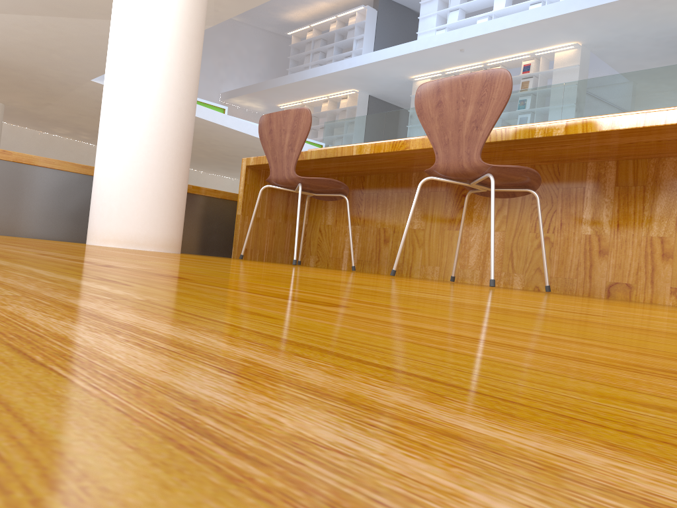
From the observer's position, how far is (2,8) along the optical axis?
683 cm

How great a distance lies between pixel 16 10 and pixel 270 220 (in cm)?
538

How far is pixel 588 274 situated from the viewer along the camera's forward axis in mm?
2386

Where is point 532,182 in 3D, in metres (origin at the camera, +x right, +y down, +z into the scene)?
(0.68, -0.25, 2.06)

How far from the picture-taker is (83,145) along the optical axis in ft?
44.6

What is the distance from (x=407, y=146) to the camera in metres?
2.56

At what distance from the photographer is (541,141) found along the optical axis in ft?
7.07

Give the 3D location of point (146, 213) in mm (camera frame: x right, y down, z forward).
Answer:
(-860, -179, 2625)

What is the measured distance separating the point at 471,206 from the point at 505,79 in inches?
40.9

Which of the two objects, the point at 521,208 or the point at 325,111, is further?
the point at 325,111

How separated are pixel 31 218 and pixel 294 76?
11.4m

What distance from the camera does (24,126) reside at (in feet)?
41.5

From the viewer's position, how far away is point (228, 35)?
16.0 meters

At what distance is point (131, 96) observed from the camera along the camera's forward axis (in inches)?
103

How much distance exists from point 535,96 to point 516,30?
4.19 feet

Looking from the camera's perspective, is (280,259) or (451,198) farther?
(280,259)

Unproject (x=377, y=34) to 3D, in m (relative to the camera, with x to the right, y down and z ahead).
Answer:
(0.93, -5.27, 14.05)

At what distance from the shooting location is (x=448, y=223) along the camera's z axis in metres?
2.92

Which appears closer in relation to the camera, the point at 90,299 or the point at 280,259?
the point at 90,299

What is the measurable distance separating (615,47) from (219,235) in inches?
350

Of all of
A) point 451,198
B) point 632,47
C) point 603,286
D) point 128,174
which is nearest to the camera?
point 603,286

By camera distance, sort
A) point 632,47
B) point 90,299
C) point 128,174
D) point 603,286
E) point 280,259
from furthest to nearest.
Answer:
1. point 632,47
2. point 280,259
3. point 128,174
4. point 603,286
5. point 90,299

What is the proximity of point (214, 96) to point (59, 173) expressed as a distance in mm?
13540
